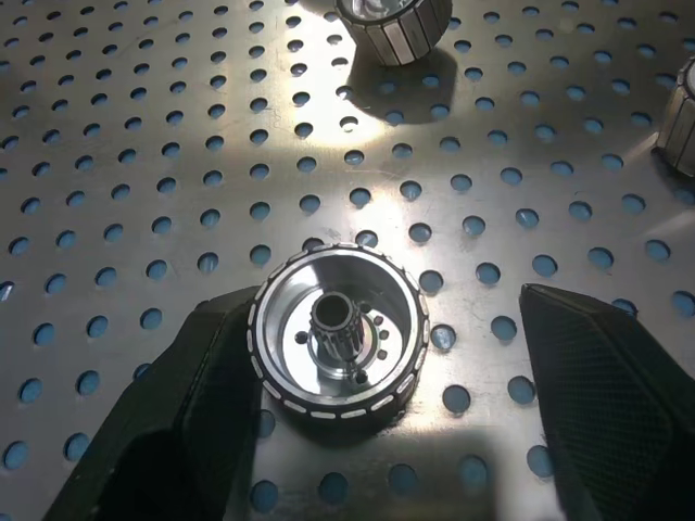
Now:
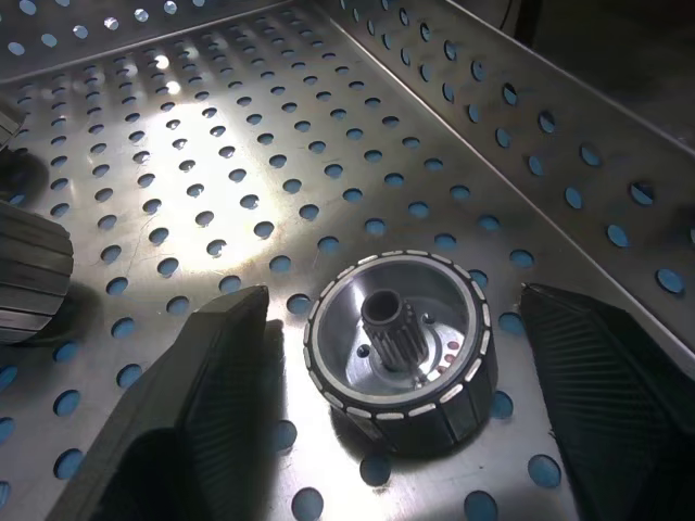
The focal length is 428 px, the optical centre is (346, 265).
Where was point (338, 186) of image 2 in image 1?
[651, 7]
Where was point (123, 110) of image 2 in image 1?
out of view
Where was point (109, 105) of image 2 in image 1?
out of view
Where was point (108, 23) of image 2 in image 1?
out of view
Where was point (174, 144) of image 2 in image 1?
out of view
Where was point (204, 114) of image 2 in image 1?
out of view
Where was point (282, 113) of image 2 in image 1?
out of view
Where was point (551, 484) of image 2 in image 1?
on the gripper
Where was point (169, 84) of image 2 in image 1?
out of view
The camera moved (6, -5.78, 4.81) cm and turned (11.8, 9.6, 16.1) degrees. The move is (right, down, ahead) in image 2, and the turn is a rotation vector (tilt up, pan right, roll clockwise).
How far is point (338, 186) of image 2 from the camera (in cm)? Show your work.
In image 1: (651, 7)
Lens distortion: too large to triangulate
Depth ≈ 13.8 cm
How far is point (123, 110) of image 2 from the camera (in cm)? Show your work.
In image 1: out of view, so can't triangulate
Depth ≈ 18.0 cm
